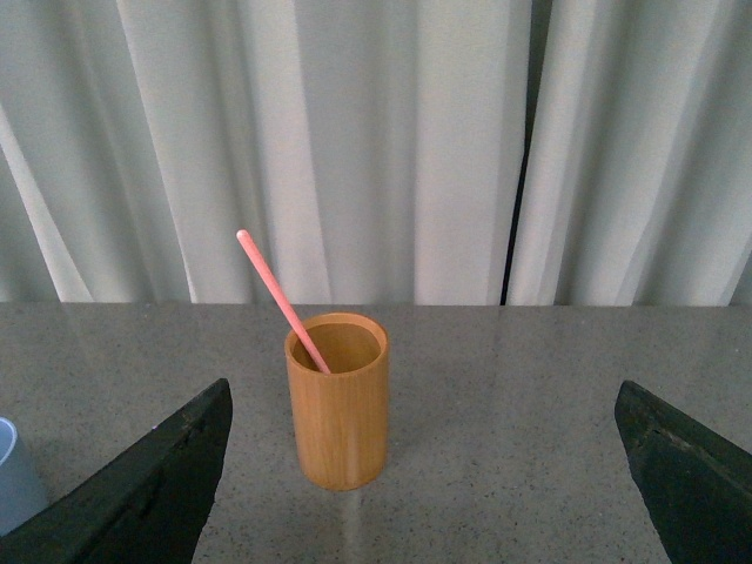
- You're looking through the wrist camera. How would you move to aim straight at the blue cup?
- 0.253 meters to the left, then 0.211 meters down
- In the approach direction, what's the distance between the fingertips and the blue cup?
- roughly 0.130 meters
